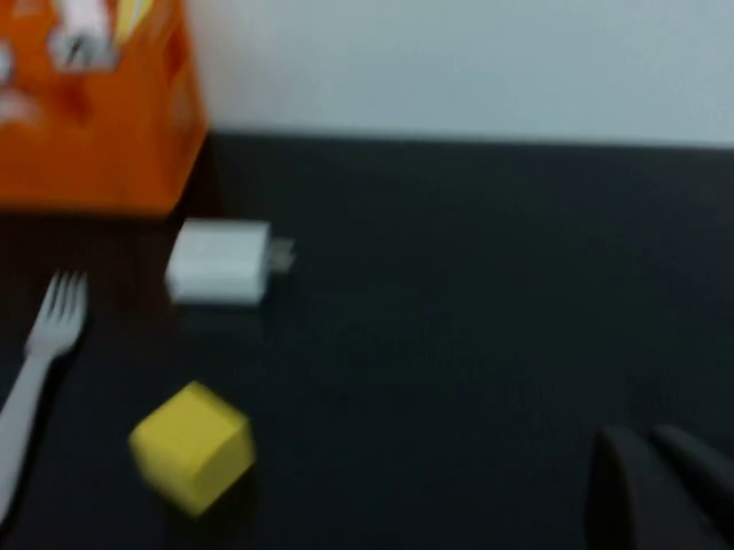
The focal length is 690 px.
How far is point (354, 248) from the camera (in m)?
0.46
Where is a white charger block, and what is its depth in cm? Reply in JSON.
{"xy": [220, 258], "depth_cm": 40.0}
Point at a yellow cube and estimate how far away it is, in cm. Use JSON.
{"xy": [192, 447], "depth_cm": 29.5}
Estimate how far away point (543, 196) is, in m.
0.50
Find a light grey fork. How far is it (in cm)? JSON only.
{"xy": [57, 329], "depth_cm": 39.0}
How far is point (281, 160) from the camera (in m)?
0.54
